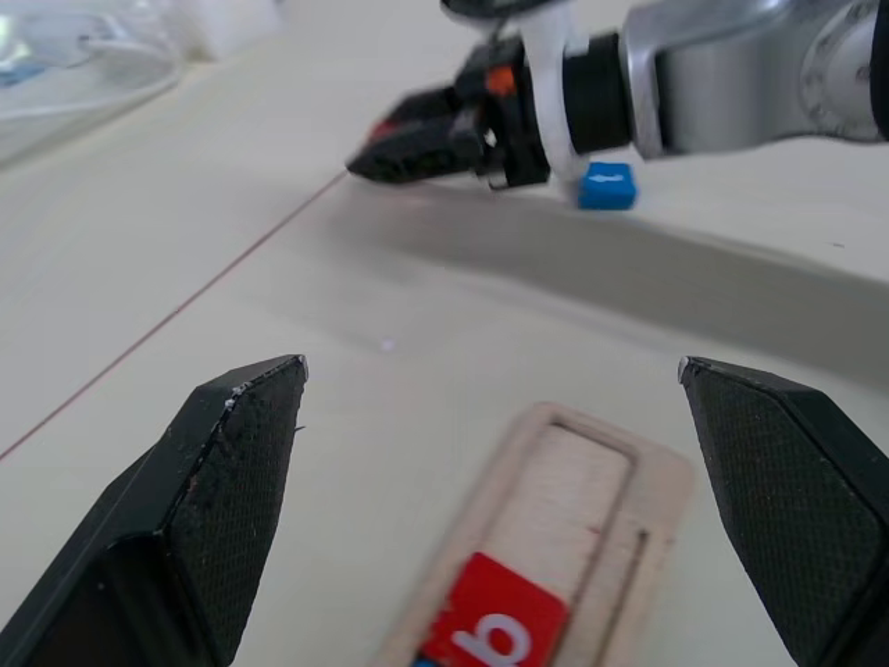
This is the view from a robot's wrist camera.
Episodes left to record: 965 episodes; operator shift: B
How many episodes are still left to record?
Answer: 965 episodes
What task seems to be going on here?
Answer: Placing letter blocks in a wooden tray
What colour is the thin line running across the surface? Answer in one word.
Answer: Red
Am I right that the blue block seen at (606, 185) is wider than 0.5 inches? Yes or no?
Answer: yes
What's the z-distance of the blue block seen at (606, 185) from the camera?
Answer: Roughly 10.6 inches from the viewpoint.
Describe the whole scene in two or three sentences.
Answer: Two black gripper fingers frame a pale tabletop, where a light wooden tray holds a red block with a white letter on it. Another robot arm, silver, black and white, reaches in from the upper right above a small blue block. A thin red line runs across the table, and some blurry pale items sit at the upper left.
